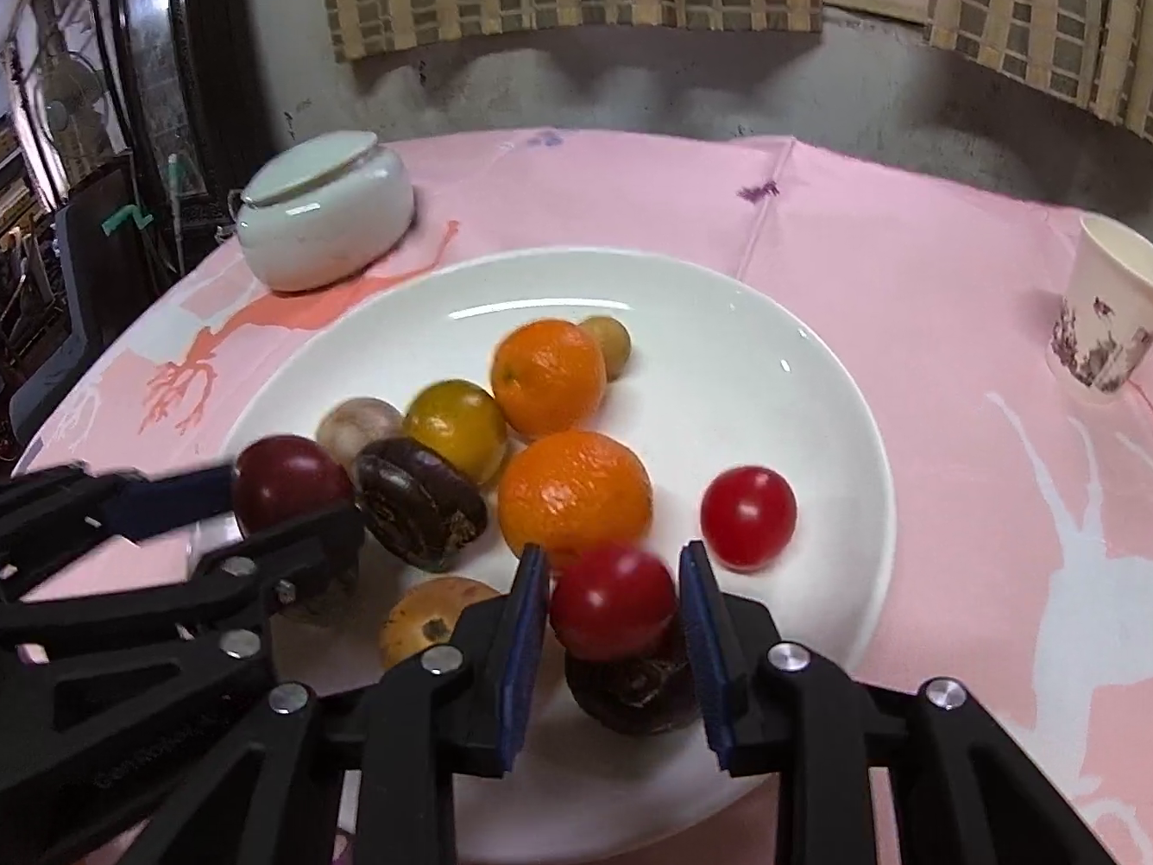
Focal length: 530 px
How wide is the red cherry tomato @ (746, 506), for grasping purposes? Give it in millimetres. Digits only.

29

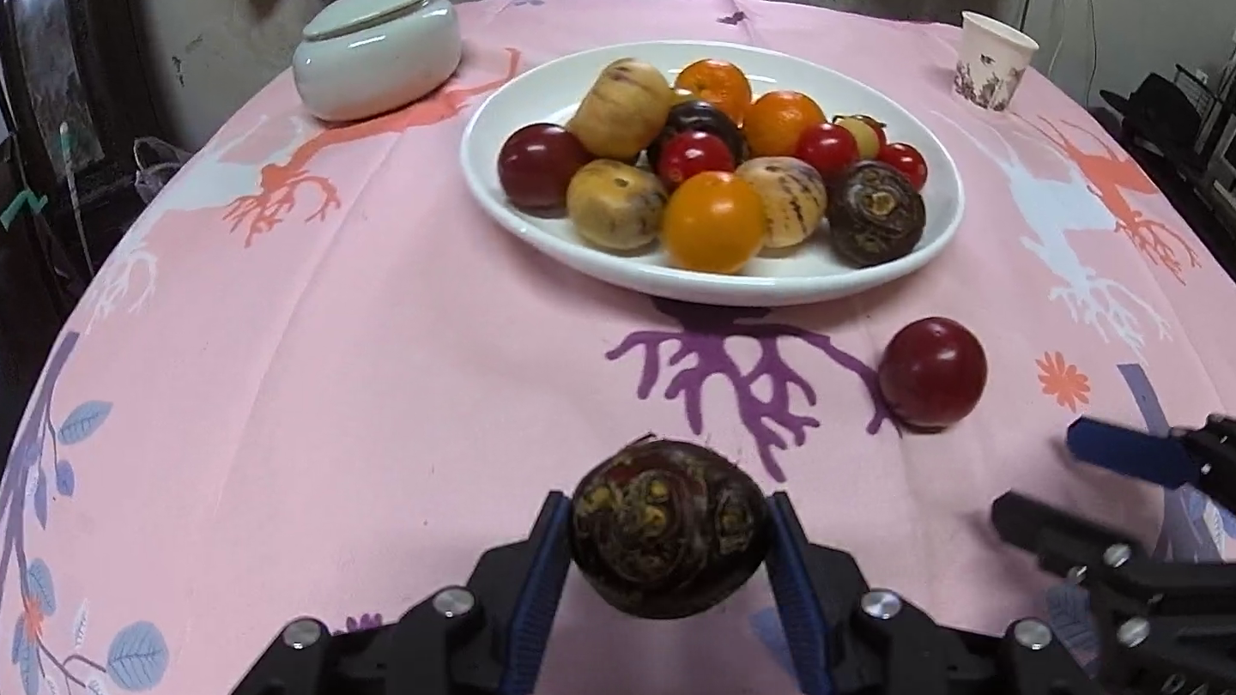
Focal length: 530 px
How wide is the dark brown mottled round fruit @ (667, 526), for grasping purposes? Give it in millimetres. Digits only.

41

